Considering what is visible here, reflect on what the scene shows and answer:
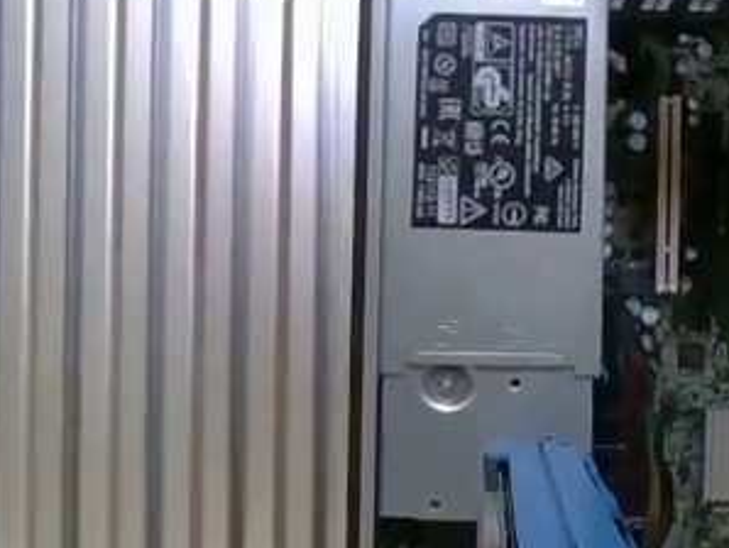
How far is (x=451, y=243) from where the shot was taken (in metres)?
0.288

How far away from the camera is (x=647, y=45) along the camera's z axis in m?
0.431

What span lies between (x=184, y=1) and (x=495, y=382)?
28.3 cm

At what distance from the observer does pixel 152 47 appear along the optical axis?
1.583 feet

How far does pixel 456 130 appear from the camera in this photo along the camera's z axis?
29.2 centimetres

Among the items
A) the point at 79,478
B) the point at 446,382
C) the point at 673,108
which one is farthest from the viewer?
the point at 79,478

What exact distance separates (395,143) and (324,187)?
0.570 ft

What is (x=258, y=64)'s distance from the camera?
47.5 cm

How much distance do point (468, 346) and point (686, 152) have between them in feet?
0.635

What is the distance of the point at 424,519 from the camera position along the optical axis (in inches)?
11.46

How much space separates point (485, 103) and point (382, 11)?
0.133 feet

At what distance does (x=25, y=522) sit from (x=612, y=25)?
0.354 metres

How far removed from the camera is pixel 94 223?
18.72 inches

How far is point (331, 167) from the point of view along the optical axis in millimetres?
465

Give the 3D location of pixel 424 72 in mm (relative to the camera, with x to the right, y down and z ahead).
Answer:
(19, -59, 294)

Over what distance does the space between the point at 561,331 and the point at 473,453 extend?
0.045m

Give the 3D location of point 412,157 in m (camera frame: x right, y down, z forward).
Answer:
(0.015, -0.034, 0.292)

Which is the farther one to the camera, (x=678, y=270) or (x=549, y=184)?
(x=678, y=270)

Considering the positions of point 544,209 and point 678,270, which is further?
point 678,270

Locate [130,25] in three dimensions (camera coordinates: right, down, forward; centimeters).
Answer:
(-10.8, -11.6, 48.5)

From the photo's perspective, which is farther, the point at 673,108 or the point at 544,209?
the point at 673,108

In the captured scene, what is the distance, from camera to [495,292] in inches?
11.25

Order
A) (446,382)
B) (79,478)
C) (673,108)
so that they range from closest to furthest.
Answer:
(446,382) → (673,108) → (79,478)
